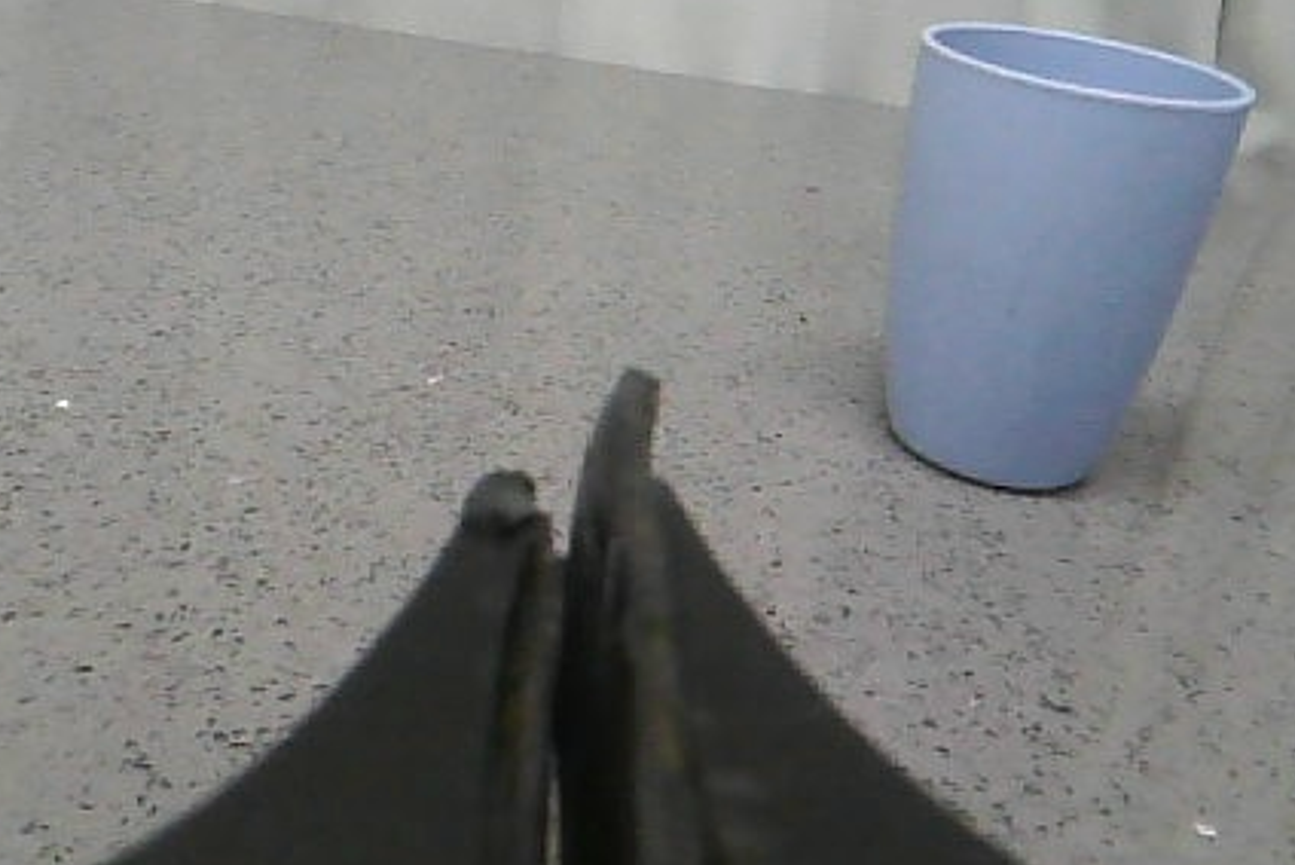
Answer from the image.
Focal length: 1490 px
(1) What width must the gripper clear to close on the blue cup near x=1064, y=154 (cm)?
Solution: 6.7
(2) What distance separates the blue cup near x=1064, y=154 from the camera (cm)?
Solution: 33.6
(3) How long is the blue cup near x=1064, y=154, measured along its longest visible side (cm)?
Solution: 12.1
